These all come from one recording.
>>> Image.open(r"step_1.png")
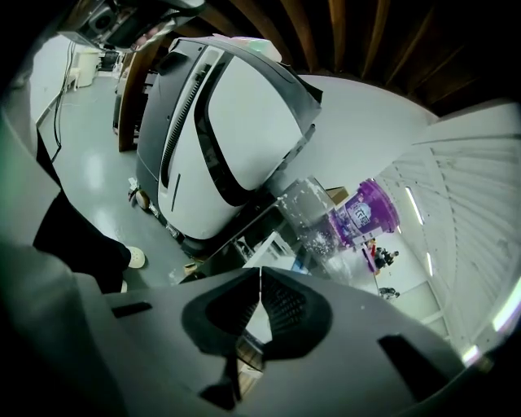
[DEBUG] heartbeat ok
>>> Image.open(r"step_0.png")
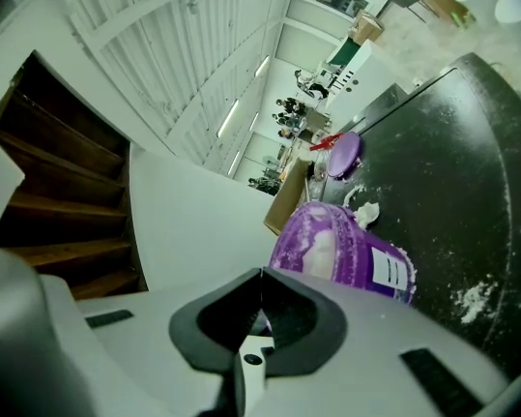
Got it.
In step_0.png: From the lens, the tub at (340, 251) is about eleven centimetres away.
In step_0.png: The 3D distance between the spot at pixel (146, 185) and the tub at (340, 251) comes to one hundred sixty-one centimetres.
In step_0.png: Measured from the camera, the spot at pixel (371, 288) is ten centimetres away.
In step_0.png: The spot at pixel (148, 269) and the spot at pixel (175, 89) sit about two hundred twenty centimetres from each other.
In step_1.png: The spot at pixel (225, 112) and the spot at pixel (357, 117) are one hundred forty-nine centimetres apart.
